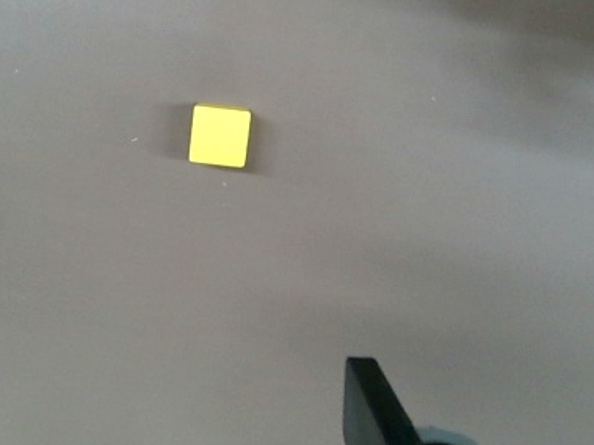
> tcp to the block located at (x=221, y=137) along the approach axis, how far
0.378 m
> Please report the up or down distance, in the wrist camera image, between the gripper's pointing line and the block located at (x=221, y=137).
Up: 0.029 m
> The block located at (x=221, y=137) sideways from the fingers: how far?
Right: 0.023 m
